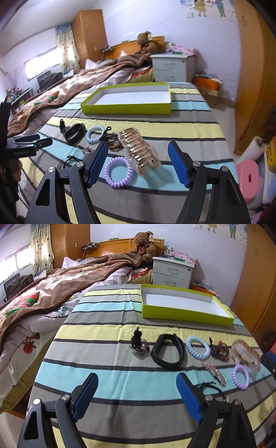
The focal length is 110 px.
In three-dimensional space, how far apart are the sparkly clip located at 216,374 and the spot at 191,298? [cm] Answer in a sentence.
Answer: A straight line from the sparkly clip located at 216,374 to the spot at 191,298 would be 29.4 centimeters long.
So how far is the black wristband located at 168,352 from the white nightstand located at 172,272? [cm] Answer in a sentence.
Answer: The Euclidean distance from the black wristband located at 168,352 to the white nightstand located at 172,272 measures 101.6 centimeters.
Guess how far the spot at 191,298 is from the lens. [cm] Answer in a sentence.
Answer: The spot at 191,298 sits 36.0 centimeters from the camera.
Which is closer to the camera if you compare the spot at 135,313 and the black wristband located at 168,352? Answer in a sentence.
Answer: From the camera's viewpoint, the closer of the spot at 135,313 and the black wristband located at 168,352 is the black wristband located at 168,352.
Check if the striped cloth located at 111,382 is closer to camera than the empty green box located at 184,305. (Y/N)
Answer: Y
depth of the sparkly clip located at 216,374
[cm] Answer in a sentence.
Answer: Seen from the camera, the sparkly clip located at 216,374 lies at a depth of 15.1 centimeters.
